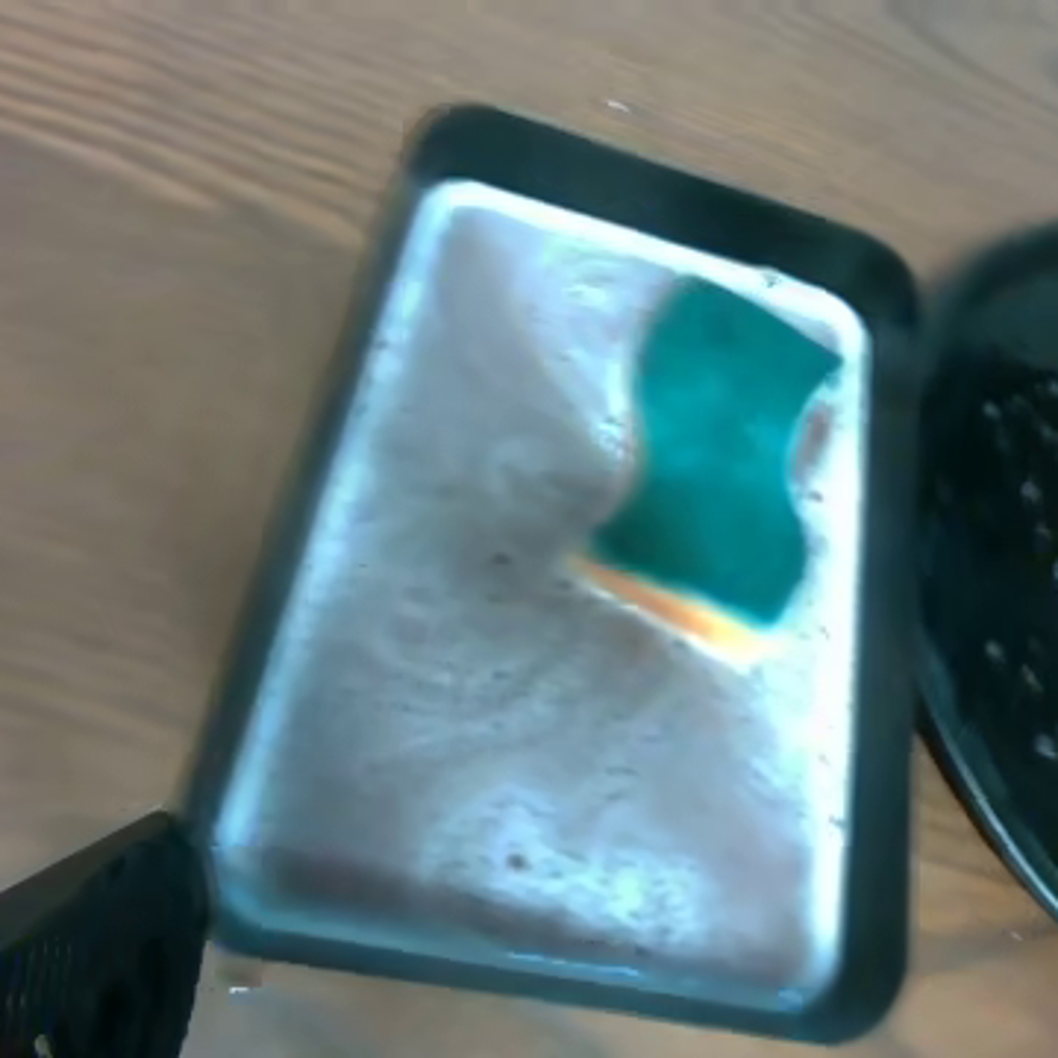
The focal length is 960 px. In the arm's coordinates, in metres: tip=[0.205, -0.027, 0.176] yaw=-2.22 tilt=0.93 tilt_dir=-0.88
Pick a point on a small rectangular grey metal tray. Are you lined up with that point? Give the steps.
Small rectangular grey metal tray: pixel (459, 677)
Spot straight below the gripper: (436, 937)
Gap right in the image ≈ 0.000 m
Gap up in the image ≈ 0.071 m
Image right, in the arm's axes = (cos(yaw), sin(yaw)) = (cos(-2.22), sin(-2.22)) = (-0.605, -0.797)
Image up, in the arm's axes = (-sin(yaw), cos(yaw)) = (0.797, -0.605)
Move = gap right × image right + gap up × image up = 0.000 × (-0.605, -0.797) + 0.071 × (0.797, -0.605) = (0.057, -0.043) m
Goal = tip + move = (0.205, -0.027) + (0.057, -0.043) = (0.262, -0.070) m
Length of the move = √(0.057² + (-0.043)²) = 0.071 m
Lined up (within 0.02 m)? 0.071 ≥ 0.02, so no
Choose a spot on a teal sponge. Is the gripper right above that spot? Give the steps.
Teal sponge: pixel (721, 456)
Spot straight below the gripper: (436, 937)
Gap right in the image ≈ 0.074 m
Gap up in the image ≈ 0.144 m
Image right, in the arm's axes = (cos(yaw), sin(yaw)) = (cos(-2.22), sin(-2.22)) = (-0.605, -0.797)
Image up, in the arm's axes = (-sin(yaw), cos(yaw)) = (0.797, -0.605)
Move = gap right × image right + gap up × image up = 0.074 × (-0.605, -0.797) + 0.144 × (0.797, -0.605) = (0.070, -0.146) m
Goal = tip + move = (0.205, -0.027) + (0.070, -0.146) = (0.275, -0.173) m
Length of the move = √(0.070² + (-0.146)²) = 0.162 m
Lined up (within 0.02 m)? 0.162 ≥ 0.02, so no
